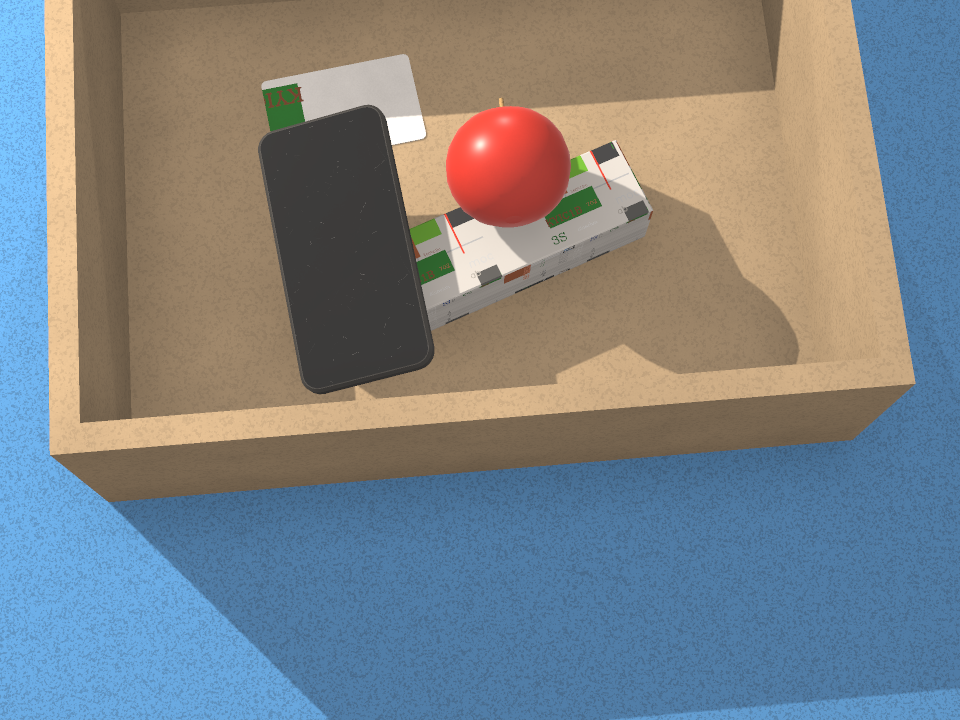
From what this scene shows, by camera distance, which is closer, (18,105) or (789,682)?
(789,682)

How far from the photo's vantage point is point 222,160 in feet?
2.83

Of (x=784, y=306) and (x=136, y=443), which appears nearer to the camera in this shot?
(x=136, y=443)

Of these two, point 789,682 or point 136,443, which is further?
point 789,682

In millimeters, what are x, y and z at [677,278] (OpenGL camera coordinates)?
(109, 45, -846)

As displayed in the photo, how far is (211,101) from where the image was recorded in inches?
34.33

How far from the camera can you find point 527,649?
794 mm

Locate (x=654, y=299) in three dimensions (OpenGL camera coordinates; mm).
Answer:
(96, 33, -843)

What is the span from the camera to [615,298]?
843 mm

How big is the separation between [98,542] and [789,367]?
1.214ft

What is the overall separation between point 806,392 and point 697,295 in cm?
14.8

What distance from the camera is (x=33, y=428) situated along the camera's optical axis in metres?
0.82

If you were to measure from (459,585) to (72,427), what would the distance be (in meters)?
0.22

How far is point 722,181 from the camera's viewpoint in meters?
0.86

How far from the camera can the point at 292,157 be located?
806 millimetres

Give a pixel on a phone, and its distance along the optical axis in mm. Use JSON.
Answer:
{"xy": [345, 250], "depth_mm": 790}

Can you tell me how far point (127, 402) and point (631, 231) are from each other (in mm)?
286

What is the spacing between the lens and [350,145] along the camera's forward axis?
80.1 centimetres
